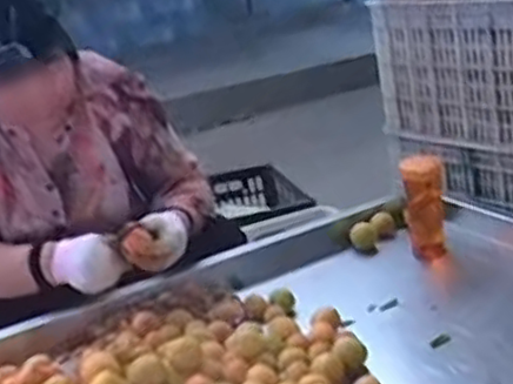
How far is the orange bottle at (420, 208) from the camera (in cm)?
137.9
